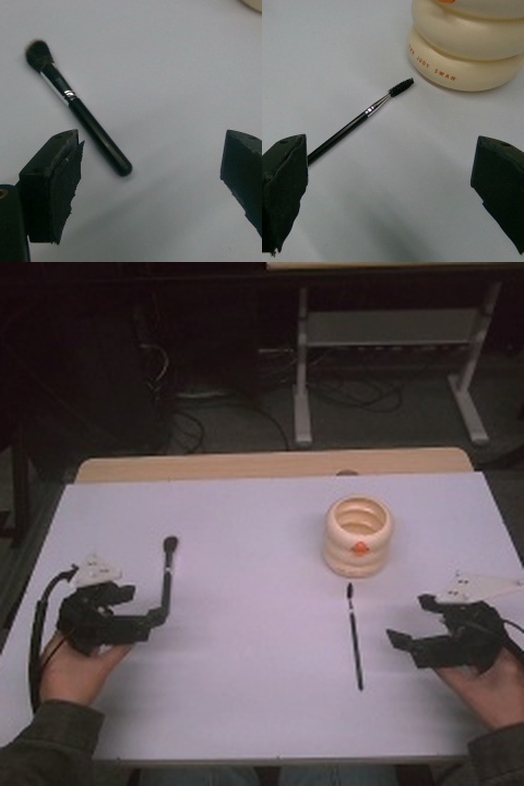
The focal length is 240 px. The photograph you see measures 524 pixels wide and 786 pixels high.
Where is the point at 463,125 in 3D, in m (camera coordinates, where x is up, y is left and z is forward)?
(0.005, -0.054, 0.191)

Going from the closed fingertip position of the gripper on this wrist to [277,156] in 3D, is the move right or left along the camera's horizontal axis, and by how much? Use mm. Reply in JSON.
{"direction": "left", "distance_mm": 33}

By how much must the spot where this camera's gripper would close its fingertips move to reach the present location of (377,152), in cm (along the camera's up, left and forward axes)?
(-0.7, 0.8, 6.1)

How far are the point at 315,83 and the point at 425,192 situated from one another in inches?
5.29

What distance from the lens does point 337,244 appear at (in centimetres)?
13.7

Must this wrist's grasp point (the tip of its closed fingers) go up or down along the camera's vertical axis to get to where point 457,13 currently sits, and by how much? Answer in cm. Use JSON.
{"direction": "up", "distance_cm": 8.5}

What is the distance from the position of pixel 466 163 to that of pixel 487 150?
0.273ft

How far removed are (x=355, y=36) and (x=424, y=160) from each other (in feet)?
0.519

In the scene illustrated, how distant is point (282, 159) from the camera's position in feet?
0.236

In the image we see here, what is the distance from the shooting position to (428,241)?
14.2 cm

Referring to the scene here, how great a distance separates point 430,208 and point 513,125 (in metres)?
0.097

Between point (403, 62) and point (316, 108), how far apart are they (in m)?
0.095

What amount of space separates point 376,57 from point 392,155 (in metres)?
0.109

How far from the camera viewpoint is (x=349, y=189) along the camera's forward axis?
0.513ft

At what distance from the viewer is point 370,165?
0.167 m

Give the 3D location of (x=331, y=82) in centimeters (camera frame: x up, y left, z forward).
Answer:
(4.4, 5.6, 21.1)

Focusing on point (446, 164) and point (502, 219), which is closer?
point (502, 219)

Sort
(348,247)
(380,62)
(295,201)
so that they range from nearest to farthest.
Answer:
(295,201)
(348,247)
(380,62)

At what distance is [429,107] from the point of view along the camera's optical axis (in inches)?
7.86

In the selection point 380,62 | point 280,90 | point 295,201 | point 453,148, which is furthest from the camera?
point 380,62

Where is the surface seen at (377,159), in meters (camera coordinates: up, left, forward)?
(-0.021, 0.012, 0.170)

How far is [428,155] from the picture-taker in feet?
0.572

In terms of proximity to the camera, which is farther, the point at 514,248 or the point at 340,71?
the point at 340,71

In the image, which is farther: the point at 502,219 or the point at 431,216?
the point at 431,216

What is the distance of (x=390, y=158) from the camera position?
0.171m

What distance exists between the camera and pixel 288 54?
23.0cm

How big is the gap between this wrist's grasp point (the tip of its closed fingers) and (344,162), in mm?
64
